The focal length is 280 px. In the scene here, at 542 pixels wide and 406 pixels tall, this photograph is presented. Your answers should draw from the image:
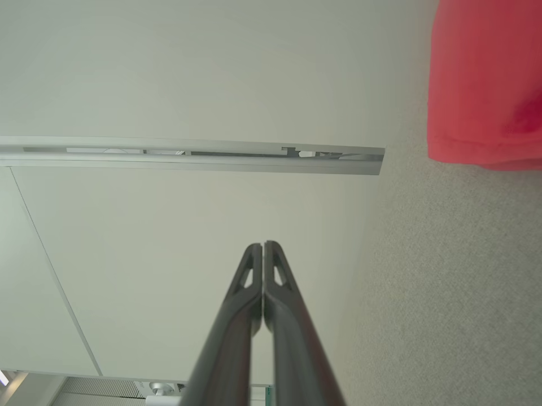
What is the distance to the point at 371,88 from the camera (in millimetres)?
659

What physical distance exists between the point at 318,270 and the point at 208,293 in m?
0.39

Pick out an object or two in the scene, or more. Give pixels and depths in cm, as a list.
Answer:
- garment [521,84]: 13.3 cm

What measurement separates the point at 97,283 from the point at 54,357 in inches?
23.66

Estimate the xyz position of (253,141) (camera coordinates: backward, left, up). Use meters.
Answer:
(-0.725, 0.047, 0.157)

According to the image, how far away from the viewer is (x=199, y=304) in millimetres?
974

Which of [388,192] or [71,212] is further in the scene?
[71,212]

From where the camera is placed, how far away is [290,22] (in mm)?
604

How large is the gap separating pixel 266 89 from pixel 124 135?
386 millimetres

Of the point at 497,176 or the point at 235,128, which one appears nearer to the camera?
the point at 497,176

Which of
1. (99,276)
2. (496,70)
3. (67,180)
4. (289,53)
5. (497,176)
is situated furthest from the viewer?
(99,276)

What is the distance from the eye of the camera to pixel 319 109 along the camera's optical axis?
2.241 feet

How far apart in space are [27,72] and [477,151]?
91.0 cm

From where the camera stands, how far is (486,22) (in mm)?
152

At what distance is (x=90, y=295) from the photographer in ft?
3.22

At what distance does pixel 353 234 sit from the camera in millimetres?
819

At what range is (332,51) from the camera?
0.63 metres

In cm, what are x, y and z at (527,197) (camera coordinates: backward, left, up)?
(-17.1, -15.6, 0.3)
